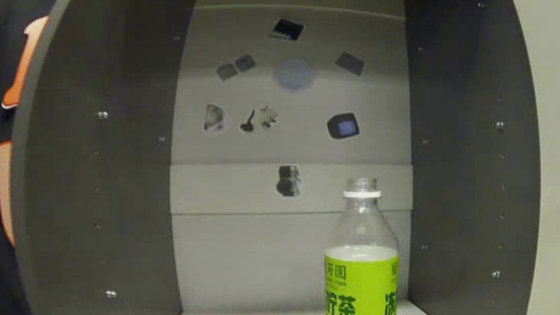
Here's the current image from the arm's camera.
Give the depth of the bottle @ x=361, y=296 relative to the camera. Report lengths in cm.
22.0 cm

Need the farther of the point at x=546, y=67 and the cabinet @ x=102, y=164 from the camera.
the cabinet @ x=102, y=164

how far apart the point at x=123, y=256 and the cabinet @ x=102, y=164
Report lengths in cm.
10.1 cm

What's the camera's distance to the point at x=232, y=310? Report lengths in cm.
42.5 cm

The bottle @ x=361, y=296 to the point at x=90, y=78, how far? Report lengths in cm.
29.5 cm

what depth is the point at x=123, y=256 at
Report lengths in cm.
27.7 cm

